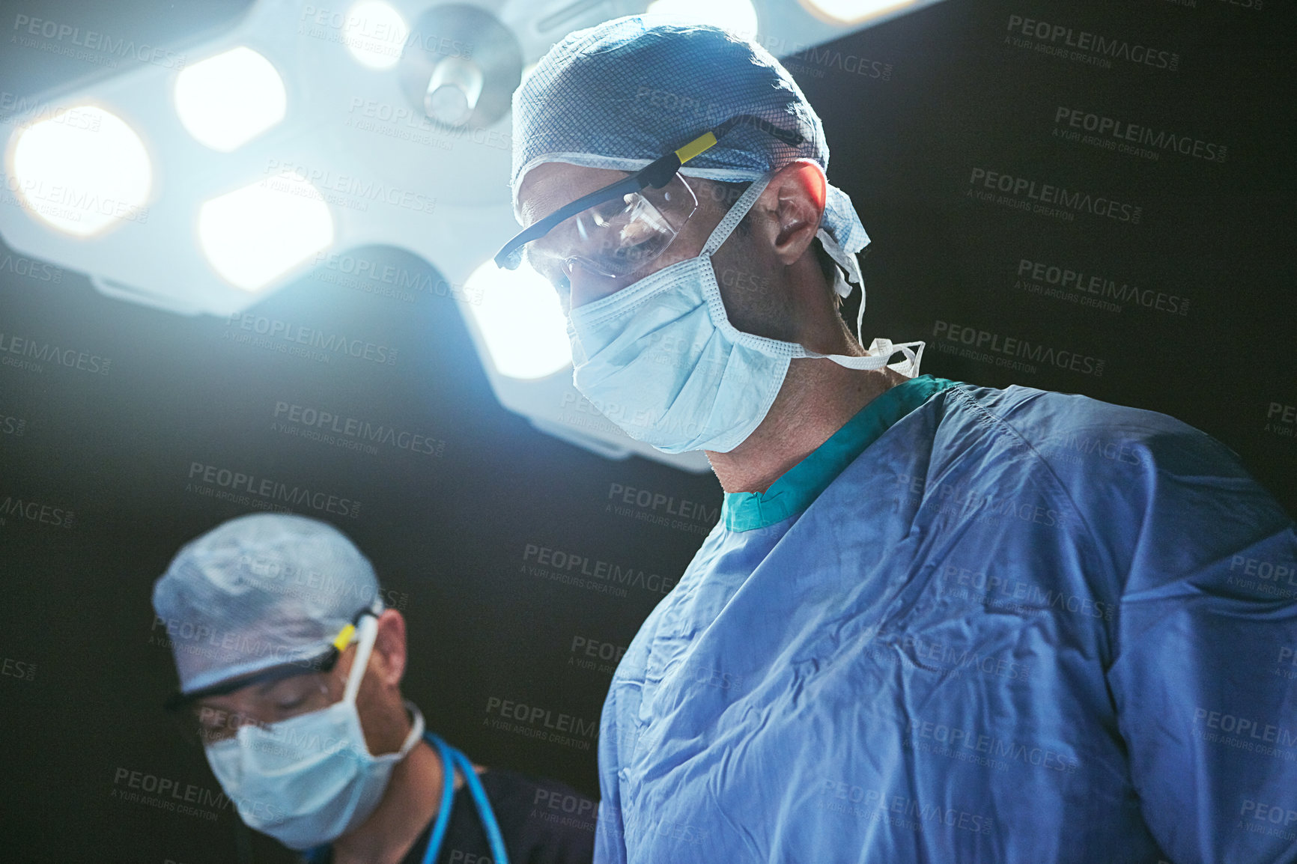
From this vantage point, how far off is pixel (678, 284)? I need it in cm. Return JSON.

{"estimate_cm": 58.6}

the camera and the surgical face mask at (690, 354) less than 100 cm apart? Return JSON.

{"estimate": true}

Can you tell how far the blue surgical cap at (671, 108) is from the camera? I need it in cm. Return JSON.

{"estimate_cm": 60.0}

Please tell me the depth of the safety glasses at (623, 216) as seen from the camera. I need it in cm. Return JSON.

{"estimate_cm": 58.8}

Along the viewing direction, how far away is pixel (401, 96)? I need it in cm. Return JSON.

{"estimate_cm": 61.0}

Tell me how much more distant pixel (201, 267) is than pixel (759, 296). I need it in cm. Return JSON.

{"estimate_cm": 17.3}

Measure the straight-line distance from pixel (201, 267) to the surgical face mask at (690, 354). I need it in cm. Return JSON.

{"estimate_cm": 43.1}

